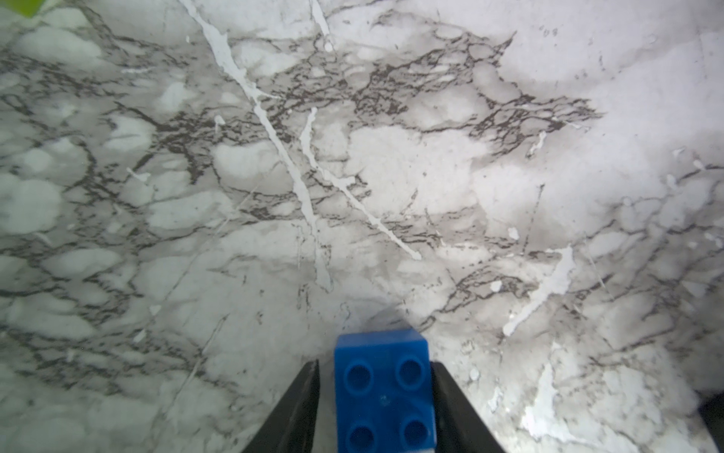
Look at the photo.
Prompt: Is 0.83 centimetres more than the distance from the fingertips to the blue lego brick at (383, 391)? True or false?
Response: False

